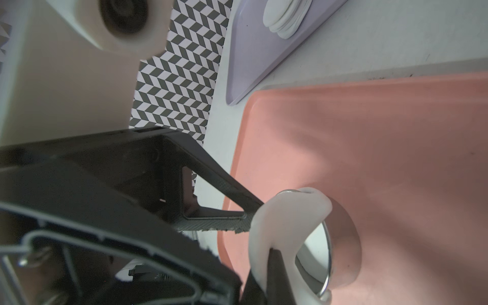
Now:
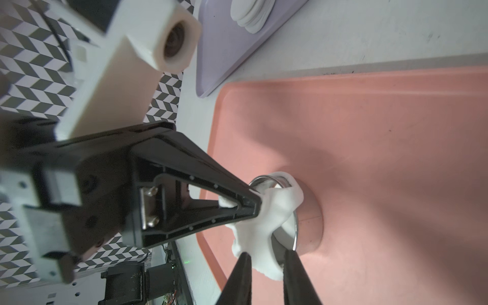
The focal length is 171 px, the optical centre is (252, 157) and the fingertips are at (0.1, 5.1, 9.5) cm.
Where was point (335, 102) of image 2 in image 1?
[386, 113]
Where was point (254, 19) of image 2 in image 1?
[288, 23]
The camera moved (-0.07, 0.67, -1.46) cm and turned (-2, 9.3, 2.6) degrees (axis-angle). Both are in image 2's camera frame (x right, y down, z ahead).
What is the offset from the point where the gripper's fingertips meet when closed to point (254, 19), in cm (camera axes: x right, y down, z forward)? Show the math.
Same point in image 1: (288, 23)
Lens distortion: small
Without the rotation = (288, 23) rotated by (2, -9.3, -2.6) degrees = (254, 15)
Disparity in y = 15 − 19 = -4 px, too small to triangulate
Estimated depth ≈ 21.4 cm
Right of the camera ≈ 0.3 cm
Down from the camera ≈ -16.2 cm
From the fingertips = (right, down, depth) − fingertips = (0.3, -16.2, 21.4) − (0.1, 5.1, 9.5) = (0.2, -21.3, 11.9) cm
If I closed now, would that point be between the fingertips? no
